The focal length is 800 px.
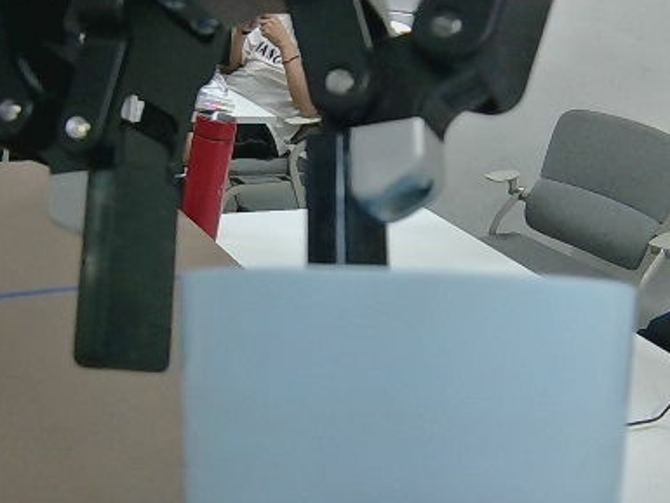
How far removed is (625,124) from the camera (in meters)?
2.563

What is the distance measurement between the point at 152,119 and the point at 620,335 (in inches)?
4.22

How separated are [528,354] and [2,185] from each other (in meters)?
1.124

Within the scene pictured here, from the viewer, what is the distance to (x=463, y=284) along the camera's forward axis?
114mm

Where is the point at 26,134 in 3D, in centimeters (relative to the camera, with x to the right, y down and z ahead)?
(-6.9, -2.6, 17.7)

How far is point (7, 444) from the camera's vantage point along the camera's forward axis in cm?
65.3

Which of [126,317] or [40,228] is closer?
[126,317]

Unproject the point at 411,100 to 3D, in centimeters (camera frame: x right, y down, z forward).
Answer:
(1.4, -2.7, 14.4)

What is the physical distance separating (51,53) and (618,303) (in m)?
0.134

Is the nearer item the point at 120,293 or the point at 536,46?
the point at 536,46

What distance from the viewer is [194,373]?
12.8 centimetres

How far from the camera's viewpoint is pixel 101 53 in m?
0.170

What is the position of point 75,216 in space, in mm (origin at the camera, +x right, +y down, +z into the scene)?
(-57, -8, 177)

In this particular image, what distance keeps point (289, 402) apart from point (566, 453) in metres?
0.041

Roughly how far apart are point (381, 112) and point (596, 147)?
2617mm

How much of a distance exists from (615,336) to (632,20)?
2735mm

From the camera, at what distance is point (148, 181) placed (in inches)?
7.00

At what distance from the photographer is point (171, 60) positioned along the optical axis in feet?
0.577

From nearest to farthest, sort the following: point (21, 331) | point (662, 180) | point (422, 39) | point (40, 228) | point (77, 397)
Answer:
point (422, 39), point (77, 397), point (21, 331), point (40, 228), point (662, 180)

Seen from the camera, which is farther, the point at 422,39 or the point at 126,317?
the point at 126,317

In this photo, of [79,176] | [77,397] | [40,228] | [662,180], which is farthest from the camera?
[662,180]

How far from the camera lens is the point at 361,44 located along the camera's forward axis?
142mm

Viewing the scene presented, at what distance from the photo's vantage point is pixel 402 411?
116 millimetres
